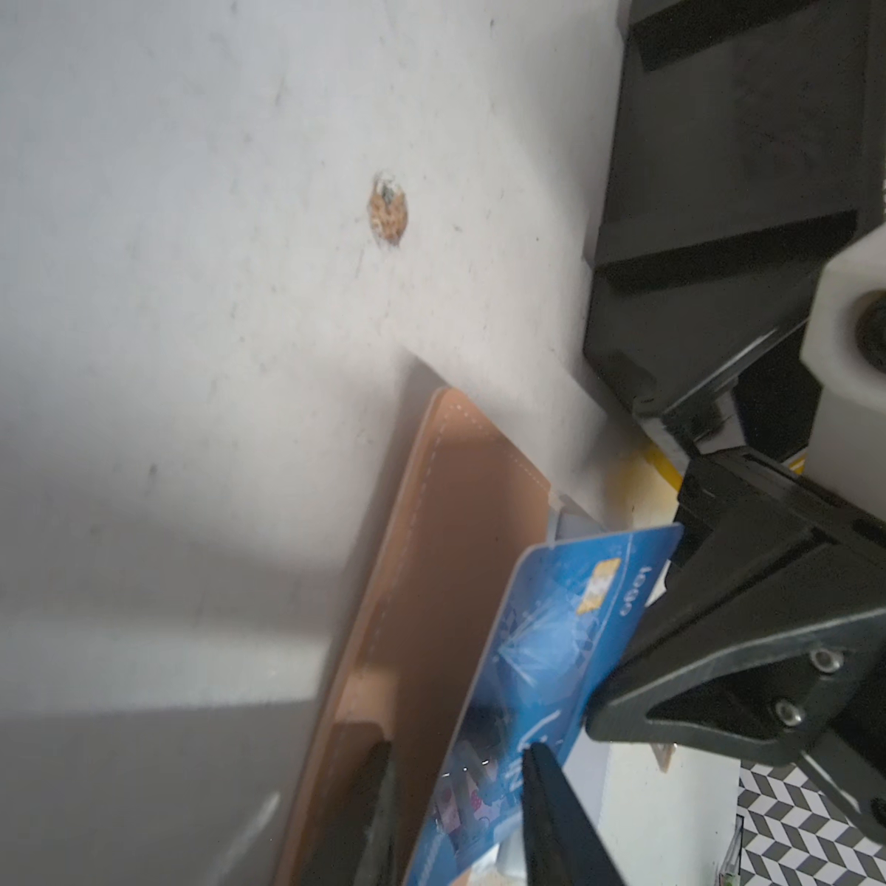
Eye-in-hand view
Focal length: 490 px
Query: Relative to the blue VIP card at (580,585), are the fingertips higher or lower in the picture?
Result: Lower.
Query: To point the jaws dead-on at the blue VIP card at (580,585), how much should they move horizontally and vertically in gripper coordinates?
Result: Right 3.1 cm, then up 2.0 cm.
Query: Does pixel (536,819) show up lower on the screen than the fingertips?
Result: Yes.
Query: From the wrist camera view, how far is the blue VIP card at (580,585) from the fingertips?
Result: 4.3 cm.
